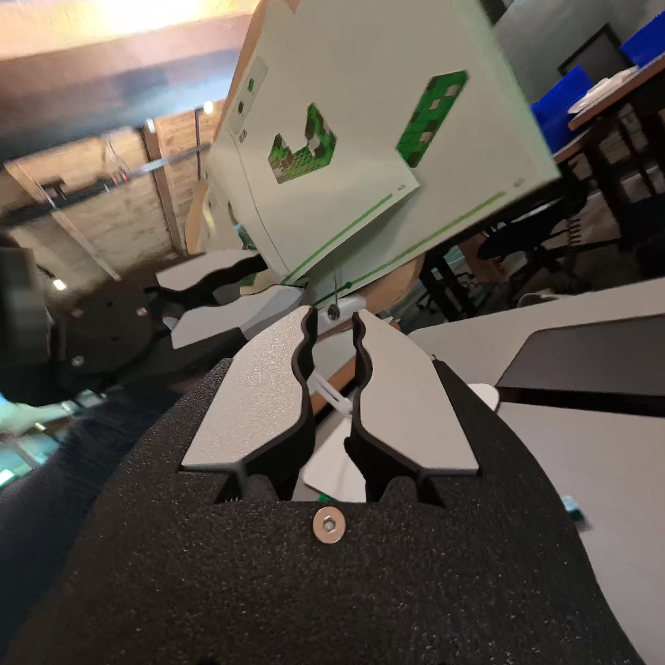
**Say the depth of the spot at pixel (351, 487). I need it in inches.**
11.5 inches

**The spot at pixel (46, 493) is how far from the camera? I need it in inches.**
7.4 inches

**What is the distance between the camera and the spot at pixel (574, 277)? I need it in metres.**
1.492 metres

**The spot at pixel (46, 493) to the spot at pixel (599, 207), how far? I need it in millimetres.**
3340 millimetres

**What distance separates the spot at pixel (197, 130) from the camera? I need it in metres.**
3.566 metres

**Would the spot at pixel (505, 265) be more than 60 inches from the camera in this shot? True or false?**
true

